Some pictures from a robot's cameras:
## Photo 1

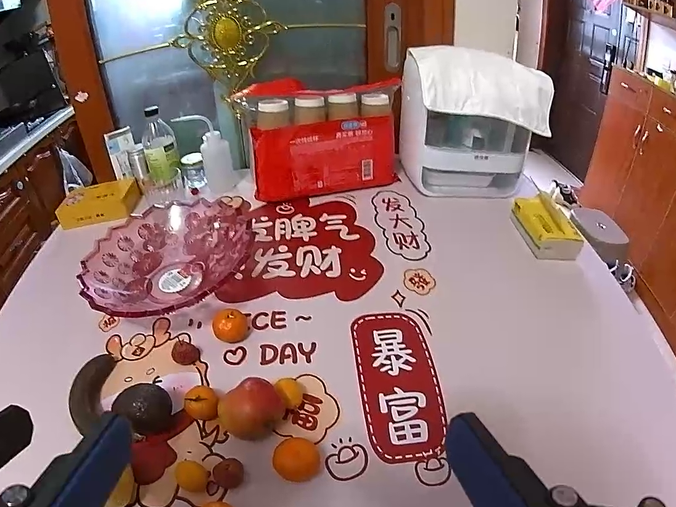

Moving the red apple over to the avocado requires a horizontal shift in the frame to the left.
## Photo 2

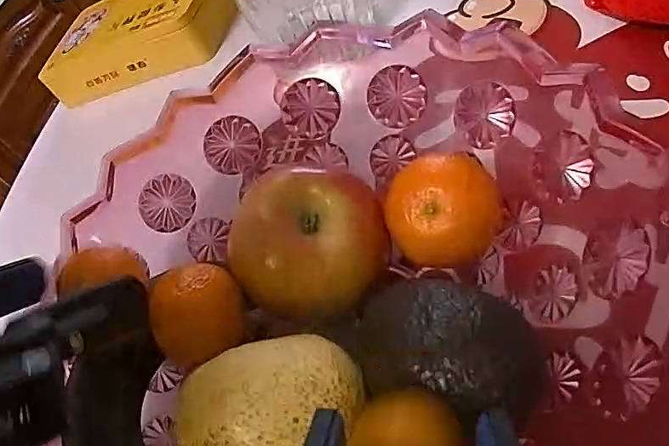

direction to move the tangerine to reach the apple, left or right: left
